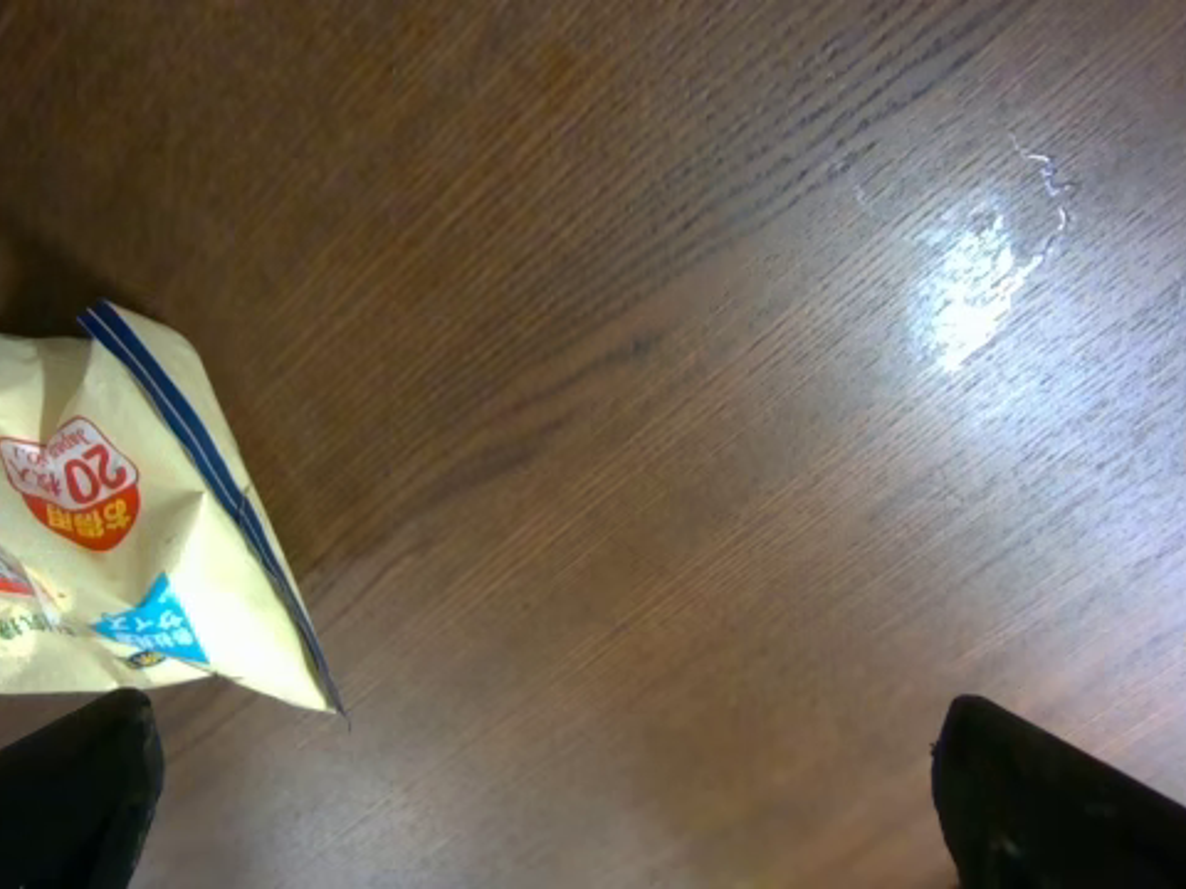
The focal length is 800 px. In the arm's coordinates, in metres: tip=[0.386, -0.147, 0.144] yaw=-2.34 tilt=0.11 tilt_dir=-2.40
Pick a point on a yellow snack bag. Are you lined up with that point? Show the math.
Yellow snack bag: at (21, 546)
Spot straight below the gripper: (491, 343)
Offset right in the picture ≈ -0.115 m
Offset up in the picture ≈ -0.032 m
Picture right, in the arm's axes = (cos(yaw), sin(yaw)) = (cos(-2.34), sin(-2.34)) = (-0.696, -0.718)
Picture up, in the arm's axes = (-sin(yaw), cos(yaw)) = (0.718, -0.696)
Move = offset right × picture right + offset up × picture up = -0.115 × (-0.696, -0.718) + (-0.032) × (0.718, -0.696) = (0.057, 0.105) m
Target = tip + move = (0.386, -0.147) + (0.057, 0.105) = (0.443, -0.042) m
Length of the move = √(0.057² + 0.105²) = 0.119 m
Lined up (within 0.02 m)? 0.119 ≥ 0.02, so no
